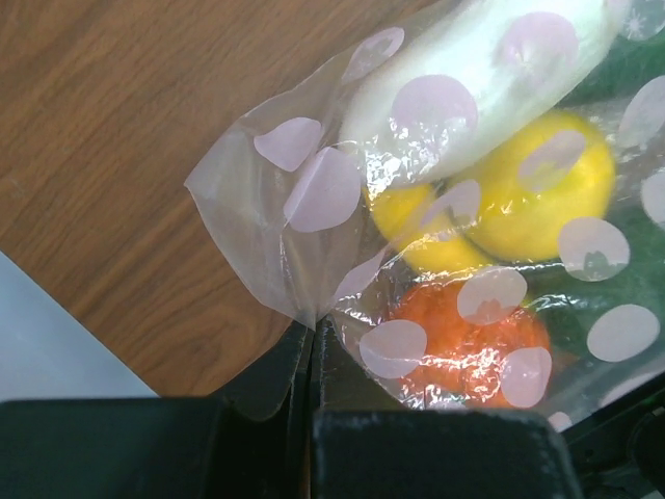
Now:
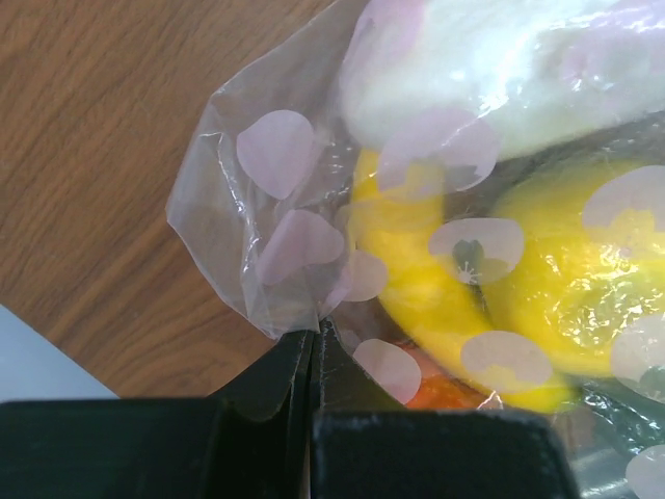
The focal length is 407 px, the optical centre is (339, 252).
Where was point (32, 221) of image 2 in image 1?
[79, 199]
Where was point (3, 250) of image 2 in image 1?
[47, 226]
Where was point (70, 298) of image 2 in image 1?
[100, 270]
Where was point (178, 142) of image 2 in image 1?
[214, 129]
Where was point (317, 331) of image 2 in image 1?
on the gripper
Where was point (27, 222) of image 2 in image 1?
[74, 200]
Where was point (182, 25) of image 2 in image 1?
[226, 43]
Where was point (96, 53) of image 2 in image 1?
[157, 62]
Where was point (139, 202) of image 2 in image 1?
[176, 179]
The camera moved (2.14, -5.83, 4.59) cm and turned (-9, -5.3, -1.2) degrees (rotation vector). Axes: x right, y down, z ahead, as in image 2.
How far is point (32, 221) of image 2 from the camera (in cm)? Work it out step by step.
Match in image 1: (79, 199)
Lens distortion: small
Without the rotation = (79, 199) rotated by (9, 5.3, 1.2) degrees = (123, 132)
Disparity in x = 123 - 32 = 91 px
Pixels from centre = 123 - 339 = -216 px
Depth = (focal length × move right - pixels from centre × move ahead) / disparity = (407 × 2.14 - (-216) × 4.59) / 91 = (870.98 - (-991.44)) / 91 = 1862.42 / 91 = 20.5 cm
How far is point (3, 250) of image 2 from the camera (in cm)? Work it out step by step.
Match in image 1: (47, 226)
Lens distortion: small
Without the rotation = (47, 226) rotated by (9, 5.3, 1.2) degrees = (96, 159)
Disparity in x = 96 - 3 = 93 px
Pixels from centre = 96 - 339 = -243 px
Depth = (focal length × move right - pixels from centre × move ahead) / disparity = (407 × 2.14 - (-243) × 4.59) / 93 = (870.98 - (-1115.37)) / 93 = 1986.35 / 93 = 21.4 cm
